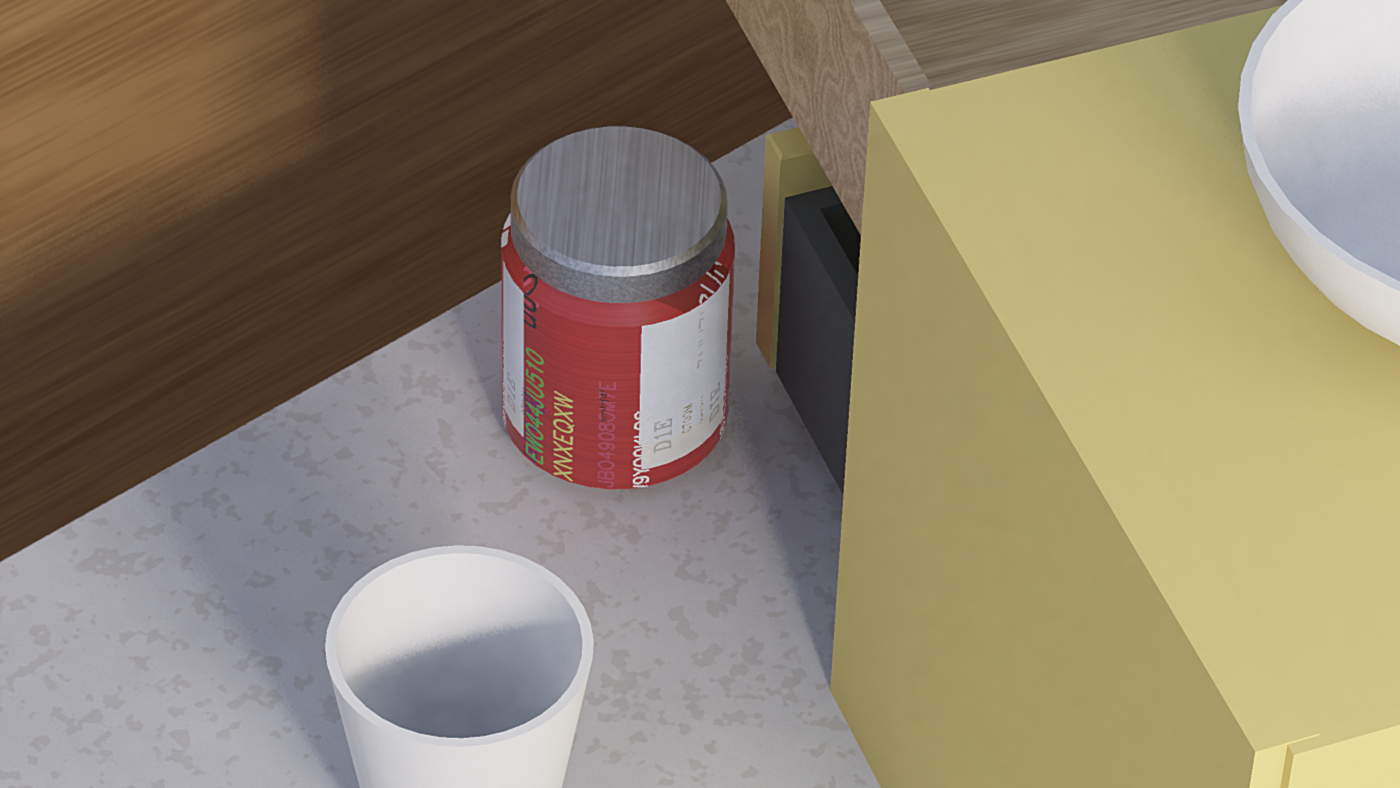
[INFO] Euclidean distance the jar at <617, 308> to the surface at <1348, 578>: 0.34 metres.
[INFO] range to the surface at <1319, 321>: 1.27 metres.
[INFO] distance from the surface at <879, 120> to the surface at <943, 508>: 0.11 metres.
[INFO] measured depth of the jar at <617, 308>: 1.49 metres.
